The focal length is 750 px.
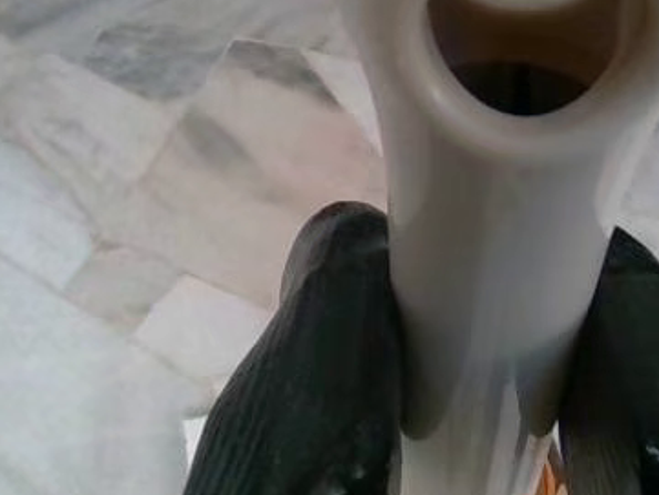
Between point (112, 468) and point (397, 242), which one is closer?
point (397, 242)

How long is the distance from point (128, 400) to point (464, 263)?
864mm

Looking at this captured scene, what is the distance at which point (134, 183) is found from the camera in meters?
0.989

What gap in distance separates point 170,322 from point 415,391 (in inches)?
33.22

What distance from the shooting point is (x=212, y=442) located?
0.064 metres

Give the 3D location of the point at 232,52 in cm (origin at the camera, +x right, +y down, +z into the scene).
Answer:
(-14.2, -29.1, 111.2)

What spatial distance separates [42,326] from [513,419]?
916 mm

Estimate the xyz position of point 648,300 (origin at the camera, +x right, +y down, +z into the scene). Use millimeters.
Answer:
(32, 5, 73)

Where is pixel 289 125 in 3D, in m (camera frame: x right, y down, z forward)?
(-0.054, -0.170, 1.035)

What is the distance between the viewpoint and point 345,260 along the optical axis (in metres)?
0.077

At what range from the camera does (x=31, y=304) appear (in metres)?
0.934

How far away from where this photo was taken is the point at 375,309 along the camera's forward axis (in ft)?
0.237

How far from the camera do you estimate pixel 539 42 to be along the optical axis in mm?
62

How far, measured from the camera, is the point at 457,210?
0.201 ft

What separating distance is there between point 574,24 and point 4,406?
0.934m

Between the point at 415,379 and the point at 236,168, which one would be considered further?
the point at 236,168

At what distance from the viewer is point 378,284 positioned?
0.075 metres

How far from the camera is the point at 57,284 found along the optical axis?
94.2cm

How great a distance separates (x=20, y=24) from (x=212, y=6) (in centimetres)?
28.2

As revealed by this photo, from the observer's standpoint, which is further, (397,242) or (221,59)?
(221,59)

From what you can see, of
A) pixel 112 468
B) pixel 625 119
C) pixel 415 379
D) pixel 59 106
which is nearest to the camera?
pixel 625 119

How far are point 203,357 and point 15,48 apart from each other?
0.576m

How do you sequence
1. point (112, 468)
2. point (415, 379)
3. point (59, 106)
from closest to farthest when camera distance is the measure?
point (415, 379)
point (112, 468)
point (59, 106)
